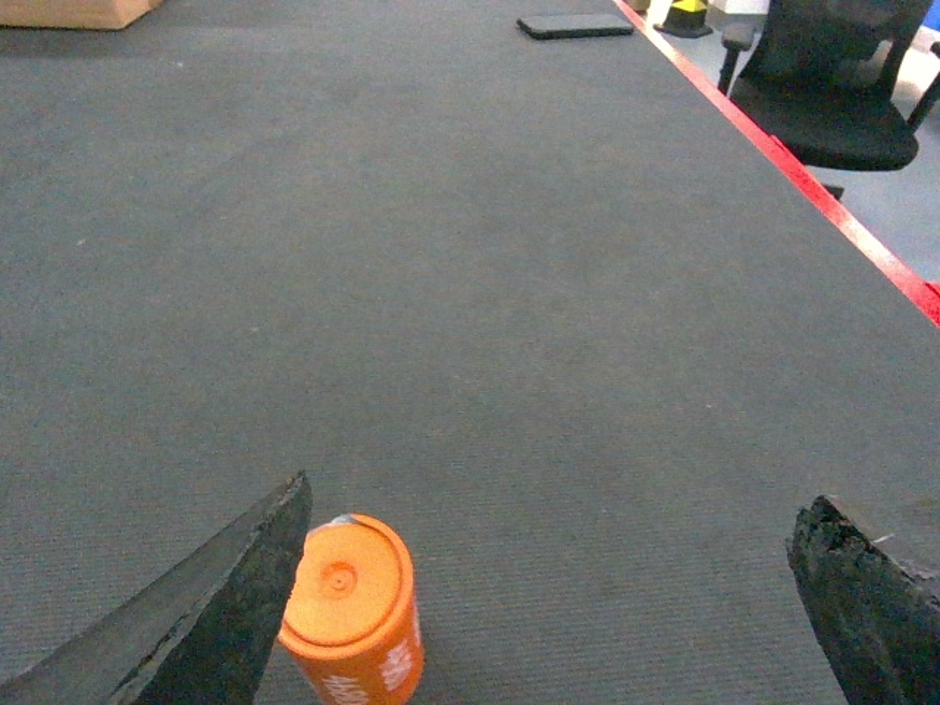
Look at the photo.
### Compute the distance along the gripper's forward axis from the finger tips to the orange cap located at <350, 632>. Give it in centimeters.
That'd be 3.4 cm.

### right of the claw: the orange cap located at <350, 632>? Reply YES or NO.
NO.

